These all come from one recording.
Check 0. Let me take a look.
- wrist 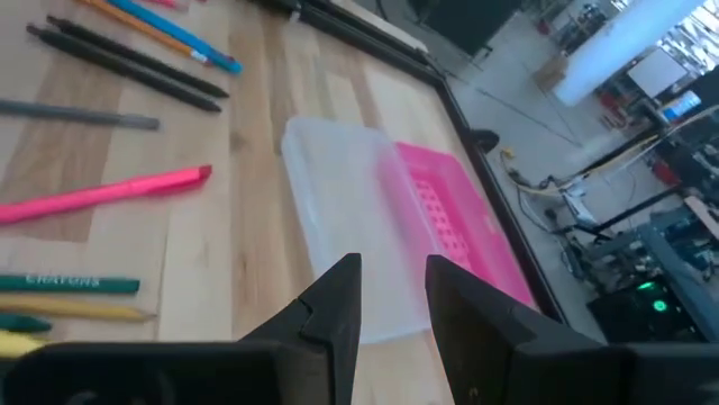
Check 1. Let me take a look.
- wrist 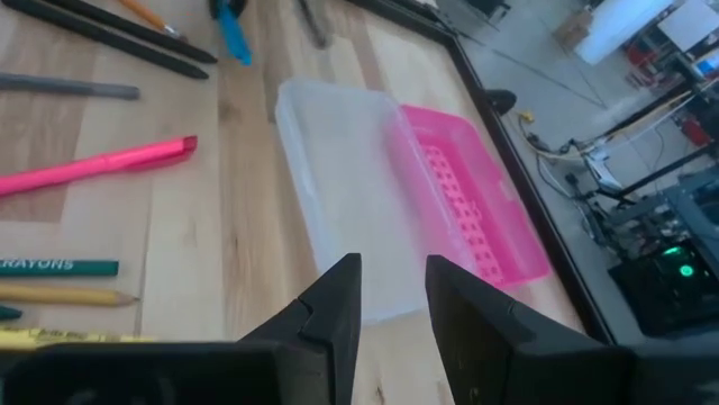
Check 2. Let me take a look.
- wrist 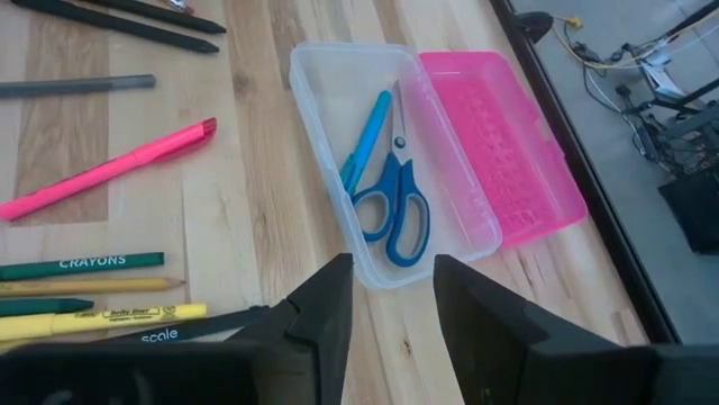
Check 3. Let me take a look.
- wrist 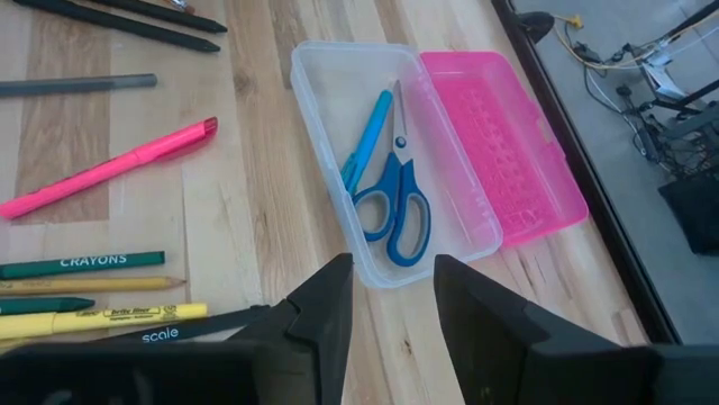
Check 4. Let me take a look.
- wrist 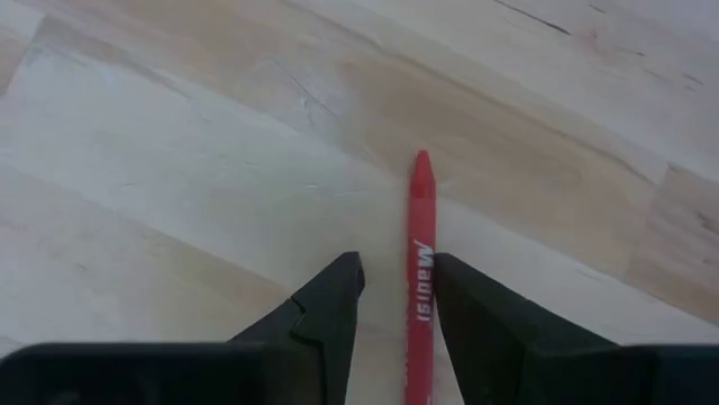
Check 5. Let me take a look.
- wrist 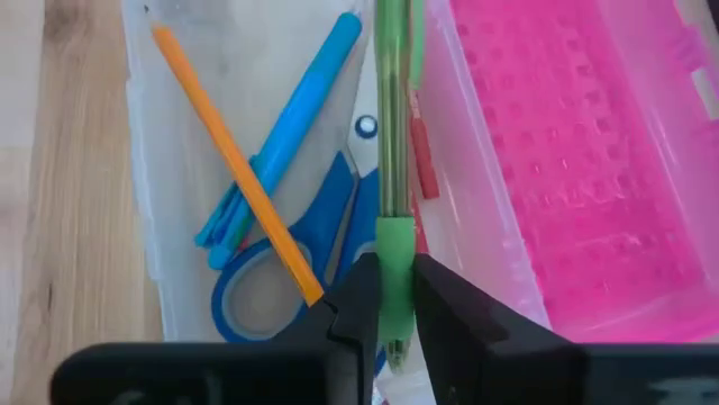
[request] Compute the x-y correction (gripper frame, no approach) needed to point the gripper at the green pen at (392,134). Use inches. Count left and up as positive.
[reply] [0.1, 1.5]
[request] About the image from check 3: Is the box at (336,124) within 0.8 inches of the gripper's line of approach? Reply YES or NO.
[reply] NO
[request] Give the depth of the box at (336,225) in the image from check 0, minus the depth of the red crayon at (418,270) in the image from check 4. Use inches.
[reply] 9.4
